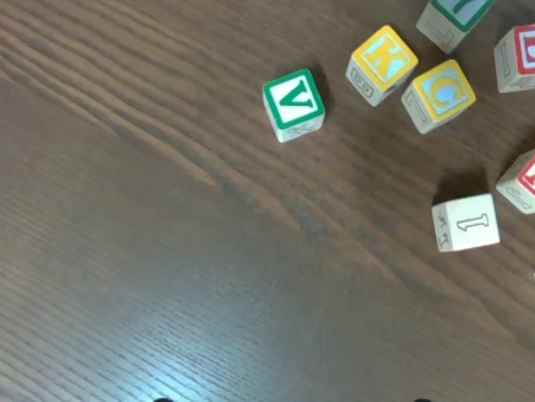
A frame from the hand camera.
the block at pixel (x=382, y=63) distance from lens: 0.282 meters
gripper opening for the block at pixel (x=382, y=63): 0.039 meters
